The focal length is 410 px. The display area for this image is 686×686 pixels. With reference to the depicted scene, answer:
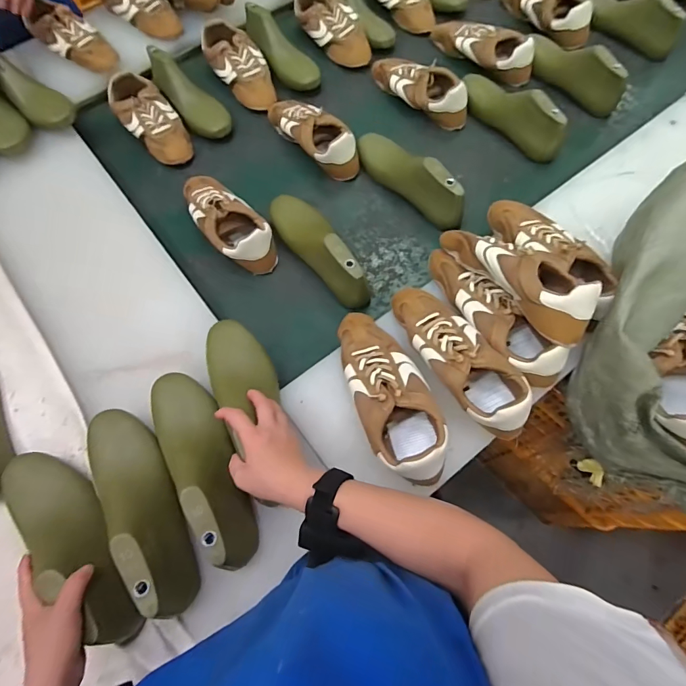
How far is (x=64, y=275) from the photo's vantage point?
650 millimetres

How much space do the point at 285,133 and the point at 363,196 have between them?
0.207 metres

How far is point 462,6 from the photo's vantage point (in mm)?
1018

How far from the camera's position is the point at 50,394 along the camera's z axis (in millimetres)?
597

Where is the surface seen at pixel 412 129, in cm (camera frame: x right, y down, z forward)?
(15.3, -46.5, 88.5)

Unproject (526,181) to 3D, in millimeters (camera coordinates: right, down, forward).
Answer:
(377, -331, 833)

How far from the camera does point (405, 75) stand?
86.8cm

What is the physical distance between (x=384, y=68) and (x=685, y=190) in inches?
25.94

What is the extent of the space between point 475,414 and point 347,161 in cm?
55.3

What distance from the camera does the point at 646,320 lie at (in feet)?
1.716

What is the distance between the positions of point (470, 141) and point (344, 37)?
400 mm

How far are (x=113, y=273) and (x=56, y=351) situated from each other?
146 mm

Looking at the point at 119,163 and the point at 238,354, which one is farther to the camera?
the point at 119,163

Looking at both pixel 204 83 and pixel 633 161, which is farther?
pixel 204 83

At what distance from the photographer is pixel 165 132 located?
835 mm

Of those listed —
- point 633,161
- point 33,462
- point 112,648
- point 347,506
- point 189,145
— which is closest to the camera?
point 347,506

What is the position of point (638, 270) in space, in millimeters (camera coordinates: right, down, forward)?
(370, -91, 509)

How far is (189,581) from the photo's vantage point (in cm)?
46.2

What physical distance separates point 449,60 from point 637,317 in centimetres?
77.4

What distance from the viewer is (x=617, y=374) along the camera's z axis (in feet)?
1.725

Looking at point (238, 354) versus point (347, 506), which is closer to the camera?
point (347, 506)

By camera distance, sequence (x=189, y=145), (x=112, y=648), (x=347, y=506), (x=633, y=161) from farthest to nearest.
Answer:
(x=189, y=145) → (x=633, y=161) → (x=112, y=648) → (x=347, y=506)

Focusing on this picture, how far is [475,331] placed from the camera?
1.873ft
